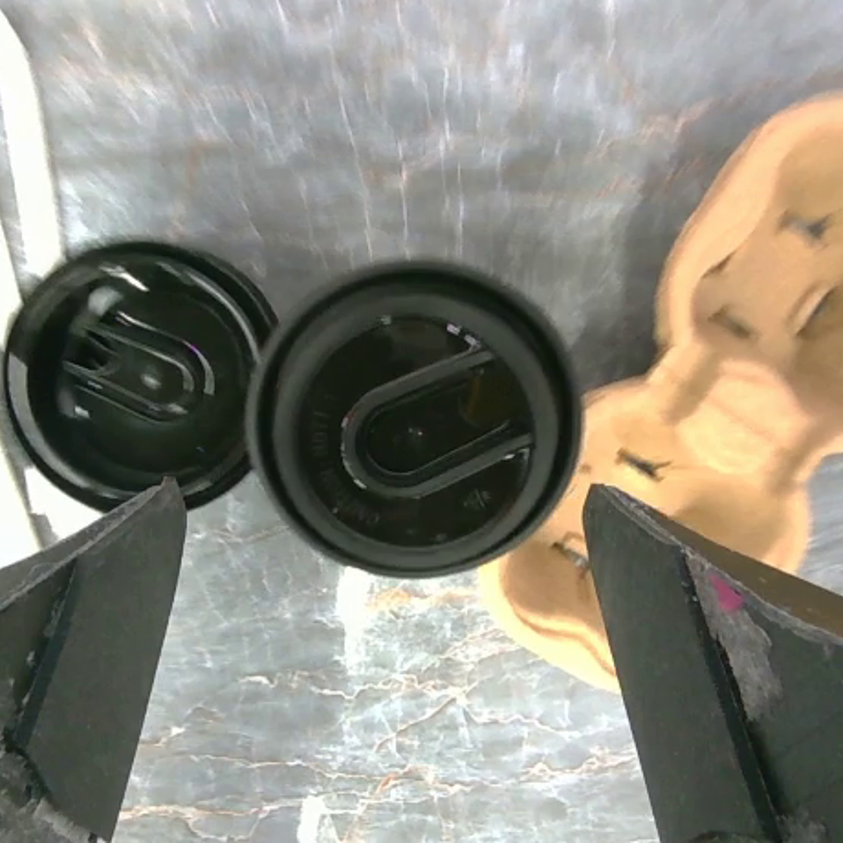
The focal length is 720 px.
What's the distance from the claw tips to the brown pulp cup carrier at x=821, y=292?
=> approximately 0.221 metres
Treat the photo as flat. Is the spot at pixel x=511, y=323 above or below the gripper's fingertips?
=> above
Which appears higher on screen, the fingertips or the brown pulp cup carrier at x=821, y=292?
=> the brown pulp cup carrier at x=821, y=292
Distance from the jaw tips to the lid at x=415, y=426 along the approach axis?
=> approximately 0.032 metres
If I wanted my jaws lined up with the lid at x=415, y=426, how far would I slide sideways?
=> 0.008 metres to the right
